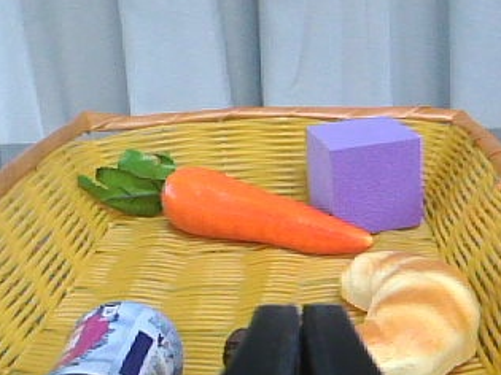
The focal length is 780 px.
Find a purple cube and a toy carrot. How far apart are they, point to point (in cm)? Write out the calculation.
Purple cube: at (365, 180), depth ≈ 48.1 cm
Toy carrot: at (202, 201), depth ≈ 48.2 cm
Offset across the image ≈ 10.1 cm
Depth offset = 48.2 − 48.1 = 0.1 cm
Distance = √(offset across the image² + depth offset²) = √(10.1² + 0.1²) = 10.1 cm
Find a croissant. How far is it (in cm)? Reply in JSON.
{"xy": [419, 328], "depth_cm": 32.0}
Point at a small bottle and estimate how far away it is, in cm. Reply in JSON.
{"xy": [118, 367], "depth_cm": 27.1}
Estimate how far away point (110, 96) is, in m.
0.785
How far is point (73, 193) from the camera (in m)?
0.484
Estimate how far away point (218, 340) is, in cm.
37.3
